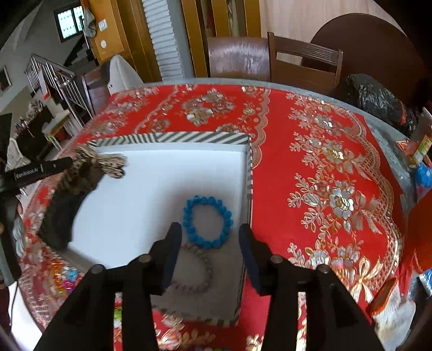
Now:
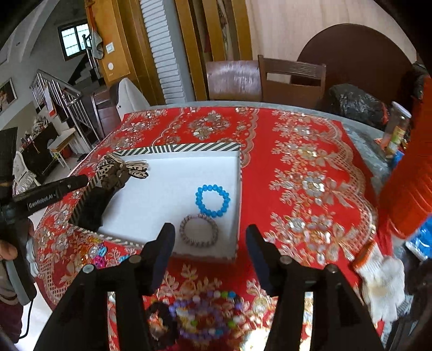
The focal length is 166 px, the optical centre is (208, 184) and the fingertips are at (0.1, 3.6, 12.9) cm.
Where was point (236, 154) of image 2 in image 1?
[243, 149]
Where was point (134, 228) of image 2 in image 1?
[107, 249]
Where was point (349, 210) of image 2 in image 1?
[377, 238]
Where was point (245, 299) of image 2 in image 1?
out of view
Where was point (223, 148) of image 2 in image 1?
[226, 140]
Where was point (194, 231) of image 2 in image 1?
[179, 268]
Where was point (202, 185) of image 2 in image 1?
[194, 196]
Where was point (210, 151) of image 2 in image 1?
[207, 142]
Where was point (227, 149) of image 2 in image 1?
[230, 142]
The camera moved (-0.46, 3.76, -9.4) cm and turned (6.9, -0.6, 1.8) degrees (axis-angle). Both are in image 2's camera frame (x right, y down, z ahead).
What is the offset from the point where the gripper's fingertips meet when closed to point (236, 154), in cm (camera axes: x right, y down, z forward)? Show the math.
In image 1: (243, 149)
Lens distortion: small
Without the rotation = (243, 149) rotated by (-6.9, 0.6, -1.8) degrees = (243, 168)
Shift in y = 168 − 154 = 14 px
Pixels from centre = 168 − 184 = -16 px
Depth = (focal length × move down − pixels from centre × move ahead) / shift = (166 × 3.76 − (-16) × (-9.4)) / 14 = (624.16 − 150.4) / 14 = 473.76 / 14 = 33.8 cm
Right of the camera ≈ 5.9 cm
Down from the camera ≈ -6.3 cm
Offset = (right, down, depth) − fingertips = (5.9, -6.3, 33.8) − (0.1, 3.6, 12.9) = (5.8, -9.9, 20.9) cm
Would closing now pinch that exact spot? no
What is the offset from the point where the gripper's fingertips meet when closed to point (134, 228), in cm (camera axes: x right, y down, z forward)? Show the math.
In image 1: (107, 249)
Lens distortion: too large to triangulate
Estimated depth ≈ 26.0 cm
Right of the camera ≈ -12.8 cm
Down from the camera ≈ 7.6 cm
Offset = (right, down, depth) − fingertips = (-12.8, 7.6, 26.0) − (0.1, 3.6, 12.9) = (-12.9, 4.0, 13.1) cm
Would closing now pinch that exact spot? no
